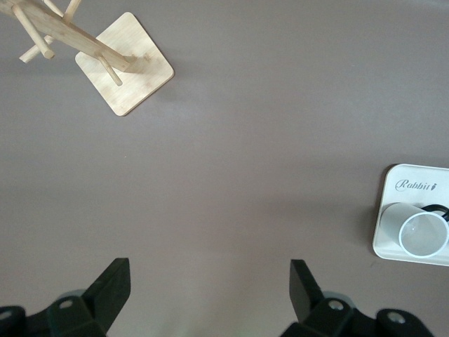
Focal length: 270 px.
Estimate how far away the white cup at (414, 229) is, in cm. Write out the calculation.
Physical size: about 9.6 cm
Edge pixels: (406, 253), (421, 209)
Size in pixels = sqrt((421 - 406)^2 + (253 - 209)^2) = 46 px
Depth = focal length * physical size / size in pixels = 270 * 9.6 / 46 = 56.3 cm
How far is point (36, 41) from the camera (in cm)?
27.6
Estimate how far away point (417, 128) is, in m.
0.581
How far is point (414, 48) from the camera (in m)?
0.558
